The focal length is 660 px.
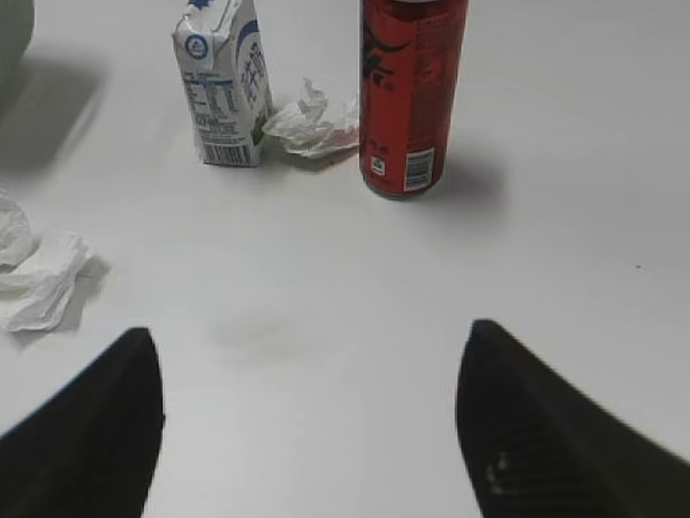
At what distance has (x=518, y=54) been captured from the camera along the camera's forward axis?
51.5 cm

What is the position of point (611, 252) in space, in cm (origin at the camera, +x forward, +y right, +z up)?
(39.8, 15.7, 0.4)

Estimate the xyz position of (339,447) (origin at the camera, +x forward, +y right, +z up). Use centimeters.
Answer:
(32.9, -0.3, -9.3)

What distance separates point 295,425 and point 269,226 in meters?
0.133

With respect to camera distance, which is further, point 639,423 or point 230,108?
point 230,108

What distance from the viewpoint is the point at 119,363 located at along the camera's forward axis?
9.9cm

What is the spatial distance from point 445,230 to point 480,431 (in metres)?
0.305

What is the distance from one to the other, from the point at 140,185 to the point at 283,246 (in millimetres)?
114

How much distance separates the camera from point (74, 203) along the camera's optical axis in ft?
1.412

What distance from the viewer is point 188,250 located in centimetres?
40.4

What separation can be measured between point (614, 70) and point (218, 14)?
29.8 cm

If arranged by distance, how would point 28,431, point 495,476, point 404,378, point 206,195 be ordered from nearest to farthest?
point 28,431
point 495,476
point 404,378
point 206,195

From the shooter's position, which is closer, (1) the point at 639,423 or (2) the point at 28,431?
(2) the point at 28,431

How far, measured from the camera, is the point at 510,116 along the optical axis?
0.472 meters

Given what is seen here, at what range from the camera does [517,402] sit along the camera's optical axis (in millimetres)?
97

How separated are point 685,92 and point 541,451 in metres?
0.472

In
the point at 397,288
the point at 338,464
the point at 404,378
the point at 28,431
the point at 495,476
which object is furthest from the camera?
the point at 397,288

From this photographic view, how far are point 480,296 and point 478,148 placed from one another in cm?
12.2

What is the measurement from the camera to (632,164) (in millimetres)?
441

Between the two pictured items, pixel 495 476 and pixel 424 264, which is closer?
pixel 495 476

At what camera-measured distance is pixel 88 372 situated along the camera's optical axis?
0.319 feet

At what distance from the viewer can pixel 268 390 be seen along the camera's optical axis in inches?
13.68

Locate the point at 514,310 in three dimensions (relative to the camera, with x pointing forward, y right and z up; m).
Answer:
(0.374, 0.094, -0.028)
